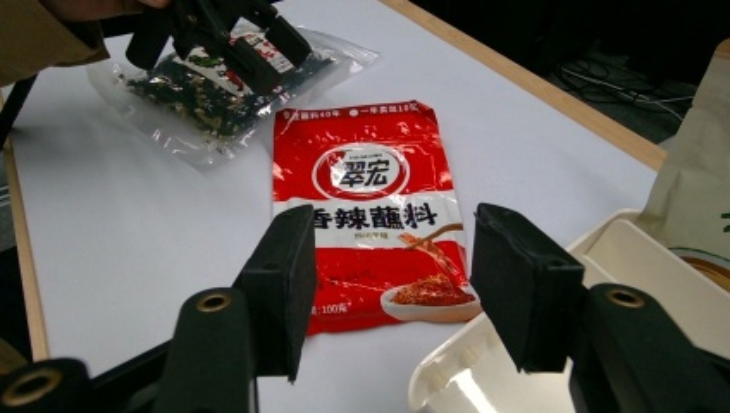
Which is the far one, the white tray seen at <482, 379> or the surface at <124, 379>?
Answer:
the white tray seen at <482, 379>
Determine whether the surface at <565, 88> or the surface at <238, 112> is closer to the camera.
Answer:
the surface at <238, 112>
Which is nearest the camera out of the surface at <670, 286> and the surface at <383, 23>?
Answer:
the surface at <670, 286>
